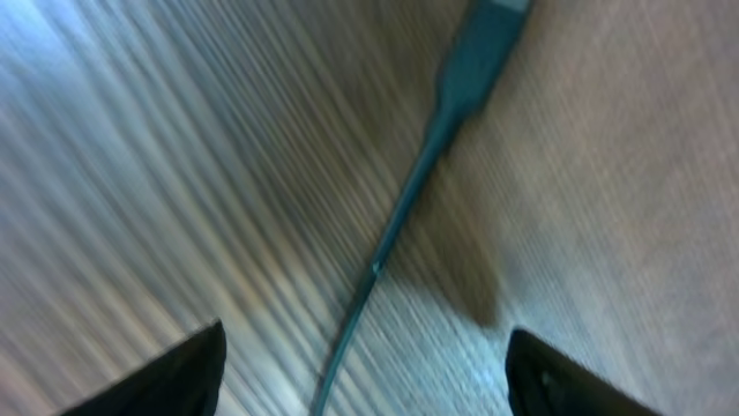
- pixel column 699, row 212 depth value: 0.094 meters
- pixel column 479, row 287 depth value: 0.101 meters
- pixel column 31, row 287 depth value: 0.105 meters
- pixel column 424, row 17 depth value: 0.084 meters
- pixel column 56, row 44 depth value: 0.088 meters
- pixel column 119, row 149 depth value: 0.094 meters
